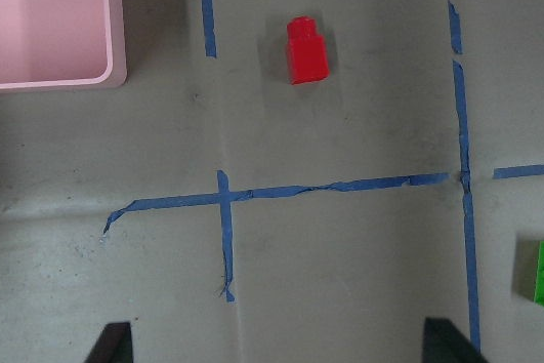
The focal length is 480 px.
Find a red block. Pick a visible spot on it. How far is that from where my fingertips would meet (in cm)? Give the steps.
Where the fingertips would meet: pixel (274, 330), depth ~ 16.0 cm
Red block: pixel (305, 52), depth ~ 42.6 cm
Ahead = object depth - fingertip depth = 42.6 - 16.0 = 26.6 cm
Right of the fingertips ~ 4.7 cm
Down from the fingertips ~ -15.2 cm
Straight-line distance = sqrt(ahead**2 + right**2 + down**2) = sqrt(26.6**2 + 4.7**2 + (-15.2)**2) = 31.0 cm
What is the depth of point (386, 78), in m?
0.462
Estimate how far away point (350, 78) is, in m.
0.460
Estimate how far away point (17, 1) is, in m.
0.442
